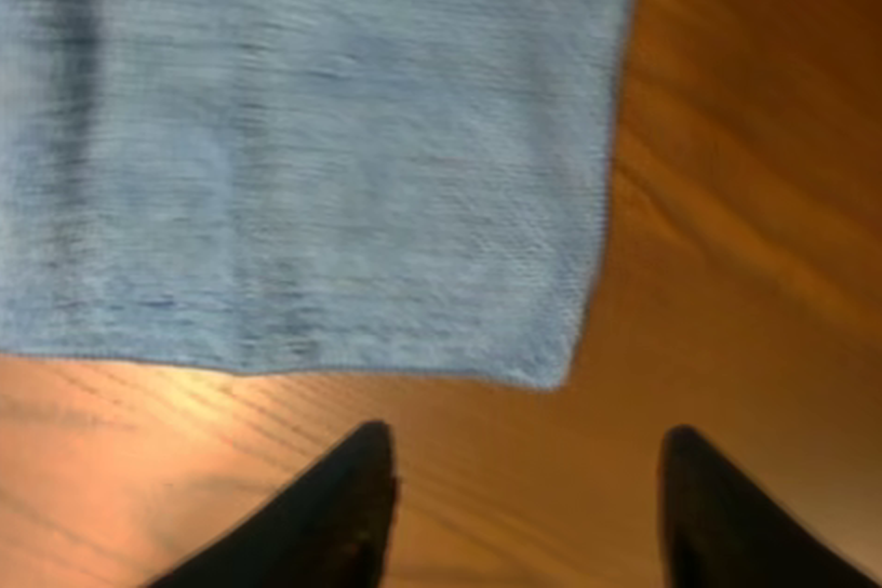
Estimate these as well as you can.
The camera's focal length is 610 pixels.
left or right from the jaws to the cloth at (276, 106): Left.
fingers-to-cloth at (276, 106) vertical offset, tool frame: 2.5 centimetres up.
the cloth at (276, 106) distance from viewpoint: 23.0 centimetres.
